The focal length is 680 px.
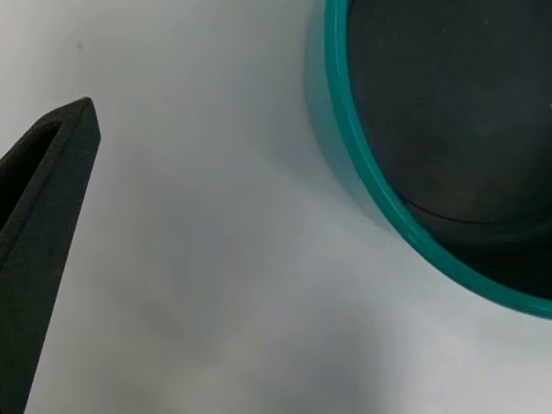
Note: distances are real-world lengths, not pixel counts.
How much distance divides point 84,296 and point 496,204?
0.387 feet

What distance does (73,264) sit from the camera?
188 mm

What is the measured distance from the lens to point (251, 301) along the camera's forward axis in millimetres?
194

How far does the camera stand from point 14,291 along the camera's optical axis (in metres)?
0.085

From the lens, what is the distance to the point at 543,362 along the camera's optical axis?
0.203 meters

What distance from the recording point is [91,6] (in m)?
0.184

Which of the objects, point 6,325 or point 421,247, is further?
point 421,247

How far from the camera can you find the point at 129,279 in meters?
0.190

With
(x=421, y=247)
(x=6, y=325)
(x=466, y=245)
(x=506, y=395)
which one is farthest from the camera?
(x=506, y=395)

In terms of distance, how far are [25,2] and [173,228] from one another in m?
0.074

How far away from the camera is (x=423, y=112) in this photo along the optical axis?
0.619 ft

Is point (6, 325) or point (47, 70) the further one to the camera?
point (47, 70)

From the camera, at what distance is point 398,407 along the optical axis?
20.0cm

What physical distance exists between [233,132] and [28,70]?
2.31 inches

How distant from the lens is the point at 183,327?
19.2cm

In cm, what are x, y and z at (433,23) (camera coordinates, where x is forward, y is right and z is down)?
(18.7, 4.5, -5.2)

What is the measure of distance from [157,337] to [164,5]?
93 mm

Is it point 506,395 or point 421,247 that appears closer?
point 421,247

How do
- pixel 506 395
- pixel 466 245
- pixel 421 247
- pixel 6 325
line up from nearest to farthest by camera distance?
1. pixel 6 325
2. pixel 421 247
3. pixel 466 245
4. pixel 506 395

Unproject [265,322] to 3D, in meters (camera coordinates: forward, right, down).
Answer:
(0.194, -0.003, 0.032)

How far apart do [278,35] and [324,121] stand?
0.092 ft

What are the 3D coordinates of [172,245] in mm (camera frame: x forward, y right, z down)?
(191, -29, 10)

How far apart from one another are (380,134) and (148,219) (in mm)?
69
